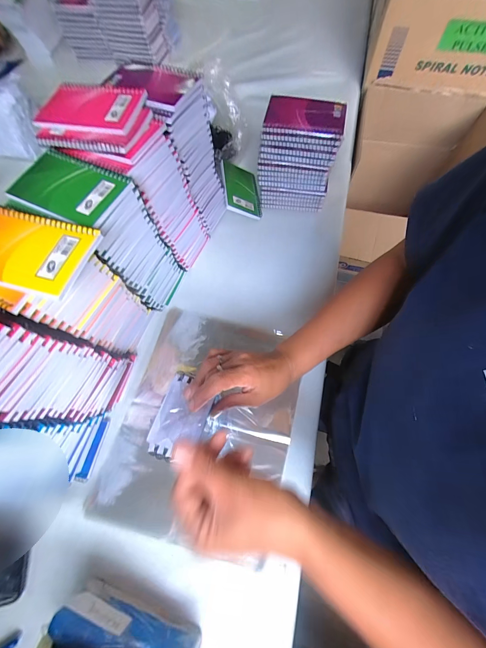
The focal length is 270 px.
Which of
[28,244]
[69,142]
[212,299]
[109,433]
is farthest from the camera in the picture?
[212,299]

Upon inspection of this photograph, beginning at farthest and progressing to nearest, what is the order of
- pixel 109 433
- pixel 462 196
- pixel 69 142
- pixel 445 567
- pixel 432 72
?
pixel 432 72 > pixel 109 433 > pixel 69 142 > pixel 462 196 > pixel 445 567

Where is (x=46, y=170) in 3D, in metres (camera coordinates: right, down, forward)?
(-0.238, -0.186, 0.344)

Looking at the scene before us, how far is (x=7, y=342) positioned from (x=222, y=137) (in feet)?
2.15

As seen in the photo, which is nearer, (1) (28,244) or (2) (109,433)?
(1) (28,244)

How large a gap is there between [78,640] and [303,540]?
11.38 inches

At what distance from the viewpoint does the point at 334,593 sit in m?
0.19

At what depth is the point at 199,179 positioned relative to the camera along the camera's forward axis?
0.49 m

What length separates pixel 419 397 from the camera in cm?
21.3

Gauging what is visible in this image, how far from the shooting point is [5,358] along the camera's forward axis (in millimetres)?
254

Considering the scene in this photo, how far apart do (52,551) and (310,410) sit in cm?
40.8

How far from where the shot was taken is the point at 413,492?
0.20 m

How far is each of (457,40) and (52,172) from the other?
87.0 centimetres

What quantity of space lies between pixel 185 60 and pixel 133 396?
3.558ft

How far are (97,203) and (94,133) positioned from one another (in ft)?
0.38

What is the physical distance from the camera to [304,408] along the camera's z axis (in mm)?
426

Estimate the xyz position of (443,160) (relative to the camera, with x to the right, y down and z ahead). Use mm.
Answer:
(605, -491, 829)

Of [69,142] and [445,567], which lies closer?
[445,567]

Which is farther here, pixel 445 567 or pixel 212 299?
pixel 212 299

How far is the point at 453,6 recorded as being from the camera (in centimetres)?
57.0

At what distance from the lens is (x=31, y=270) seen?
0.870 ft

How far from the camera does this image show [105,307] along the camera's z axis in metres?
0.37

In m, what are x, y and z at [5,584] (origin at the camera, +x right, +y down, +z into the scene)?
(-0.301, 0.332, 0.348)
